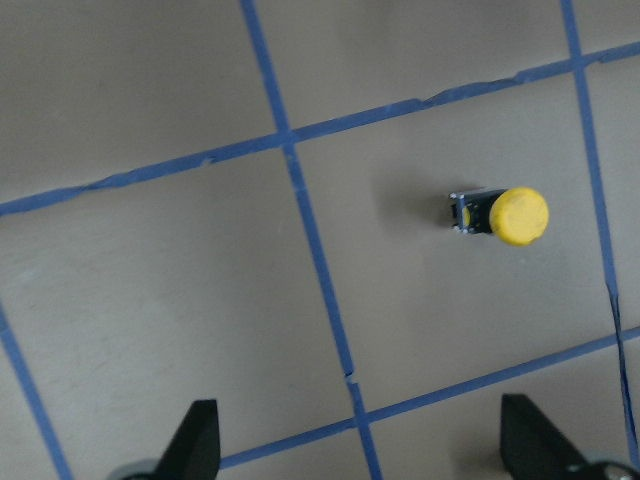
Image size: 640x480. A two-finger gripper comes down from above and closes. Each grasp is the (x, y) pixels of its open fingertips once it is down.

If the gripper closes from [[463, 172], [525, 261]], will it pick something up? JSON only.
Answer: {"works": true}

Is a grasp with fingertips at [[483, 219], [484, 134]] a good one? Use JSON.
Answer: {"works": false, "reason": "finger_hits_object"}

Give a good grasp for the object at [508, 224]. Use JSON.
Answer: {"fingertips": [[490, 254], [511, 171]]}

